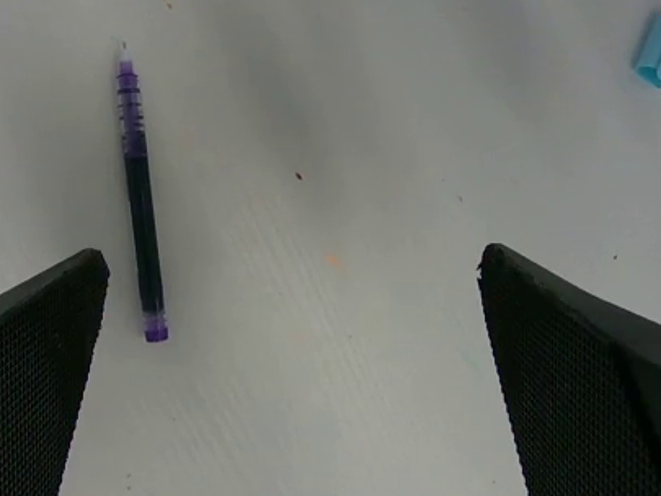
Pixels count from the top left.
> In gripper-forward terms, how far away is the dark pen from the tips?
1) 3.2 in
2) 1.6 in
1
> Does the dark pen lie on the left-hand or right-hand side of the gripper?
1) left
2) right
1
